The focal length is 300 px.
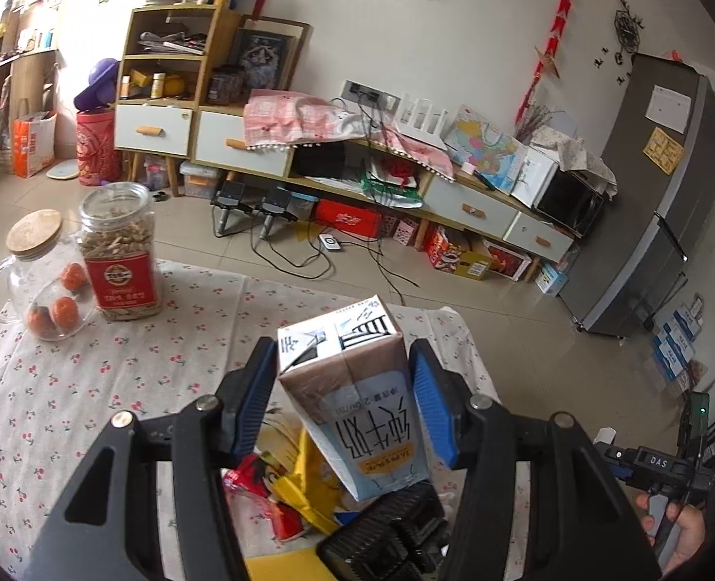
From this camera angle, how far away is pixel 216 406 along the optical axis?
0.071 m

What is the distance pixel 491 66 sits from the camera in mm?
991

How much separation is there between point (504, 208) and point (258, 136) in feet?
3.513

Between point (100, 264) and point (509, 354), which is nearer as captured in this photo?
point (100, 264)

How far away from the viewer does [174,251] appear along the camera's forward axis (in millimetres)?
846

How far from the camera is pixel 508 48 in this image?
920 millimetres

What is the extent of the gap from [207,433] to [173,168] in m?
1.265

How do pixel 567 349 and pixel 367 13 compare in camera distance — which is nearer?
pixel 367 13

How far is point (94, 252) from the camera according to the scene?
0.218 meters

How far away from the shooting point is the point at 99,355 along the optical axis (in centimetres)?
24.2

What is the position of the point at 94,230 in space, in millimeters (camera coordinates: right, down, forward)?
(-265, -55, 211)

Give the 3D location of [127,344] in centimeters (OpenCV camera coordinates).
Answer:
(-26.7, 6.9, 27.0)

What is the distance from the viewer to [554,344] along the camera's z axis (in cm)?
119.4

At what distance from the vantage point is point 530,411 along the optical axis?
84.0cm

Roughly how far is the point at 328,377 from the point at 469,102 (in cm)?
145.8

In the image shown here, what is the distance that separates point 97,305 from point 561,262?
1980 mm

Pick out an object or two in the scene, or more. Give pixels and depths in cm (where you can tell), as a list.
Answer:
- fridge (646, 197)
- peanut jar (119, 250): 23.5 cm
- cherry-print tablecloth (111, 377): 23.4 cm
- milk carton (355, 397): 10.4 cm
- TV cabinet (355, 158): 117.7 cm

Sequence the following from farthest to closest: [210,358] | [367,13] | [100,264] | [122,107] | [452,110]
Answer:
1. [452,110]
2. [367,13]
3. [122,107]
4. [210,358]
5. [100,264]
